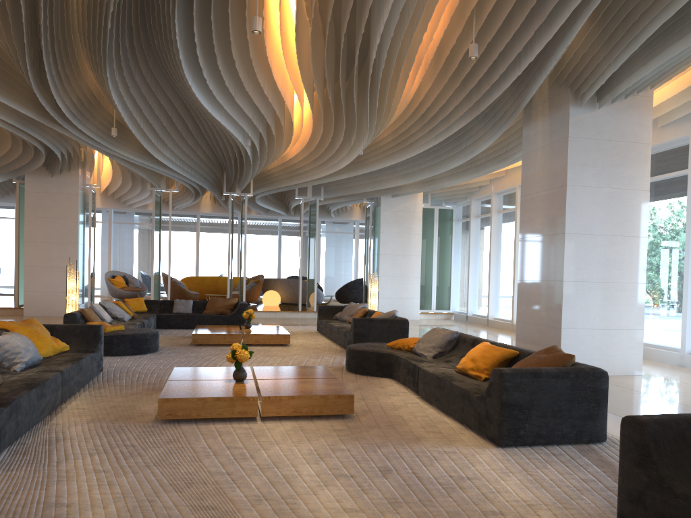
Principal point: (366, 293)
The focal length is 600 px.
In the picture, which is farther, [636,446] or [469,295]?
[469,295]

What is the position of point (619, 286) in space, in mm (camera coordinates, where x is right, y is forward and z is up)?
(3385, 8009, 97)

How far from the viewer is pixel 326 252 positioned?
24.5 m

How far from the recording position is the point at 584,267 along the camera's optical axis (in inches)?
310

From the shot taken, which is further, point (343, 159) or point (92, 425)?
point (343, 159)

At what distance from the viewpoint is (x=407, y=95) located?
8814 millimetres

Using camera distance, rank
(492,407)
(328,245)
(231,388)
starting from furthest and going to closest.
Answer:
1. (328,245)
2. (231,388)
3. (492,407)

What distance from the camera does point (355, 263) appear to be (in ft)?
80.7

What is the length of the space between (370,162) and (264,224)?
1186 cm

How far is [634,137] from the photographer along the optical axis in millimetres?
7983

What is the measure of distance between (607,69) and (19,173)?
14006 mm

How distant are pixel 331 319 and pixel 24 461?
8916 mm

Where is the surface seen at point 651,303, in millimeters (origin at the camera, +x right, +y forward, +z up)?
(4780, 10027, -162)

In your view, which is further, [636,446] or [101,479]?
[101,479]

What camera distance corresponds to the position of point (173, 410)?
15.7 feet

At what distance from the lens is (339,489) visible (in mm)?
3451

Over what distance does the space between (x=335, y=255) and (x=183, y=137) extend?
12.7 meters

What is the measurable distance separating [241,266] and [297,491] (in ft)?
46.8

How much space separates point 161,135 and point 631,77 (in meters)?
7.90

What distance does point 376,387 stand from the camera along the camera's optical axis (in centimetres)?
664

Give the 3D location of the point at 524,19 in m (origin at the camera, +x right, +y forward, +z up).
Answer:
(1.58, 5.96, 2.73)

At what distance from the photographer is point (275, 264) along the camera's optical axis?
24073 mm

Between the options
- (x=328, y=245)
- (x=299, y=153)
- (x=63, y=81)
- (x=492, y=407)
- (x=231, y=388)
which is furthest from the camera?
(x=328, y=245)
